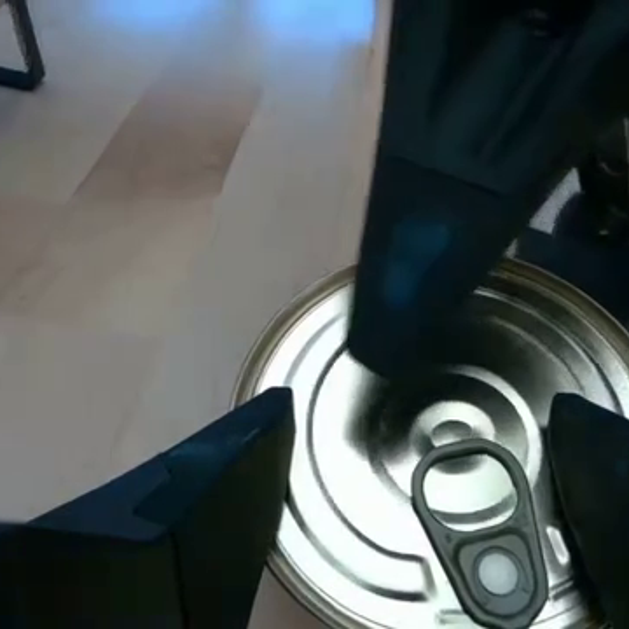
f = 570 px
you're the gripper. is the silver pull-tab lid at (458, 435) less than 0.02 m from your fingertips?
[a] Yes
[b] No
a
